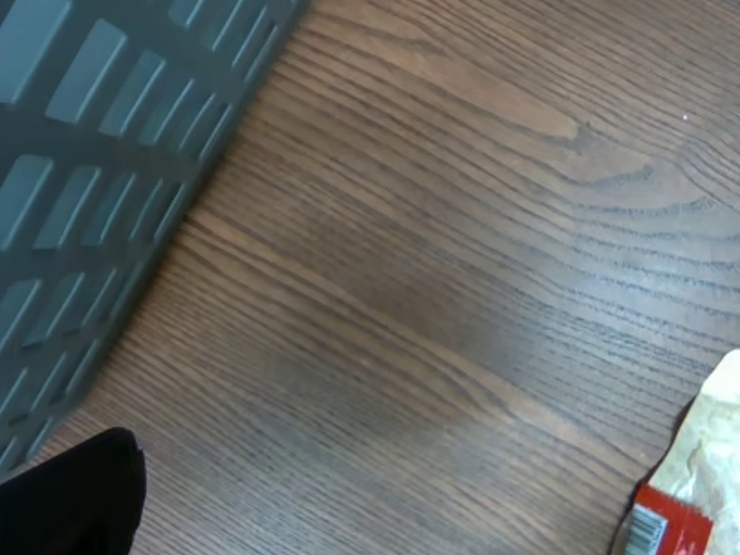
- gap fingertips the small barcode at (649, 524): 21.1 cm
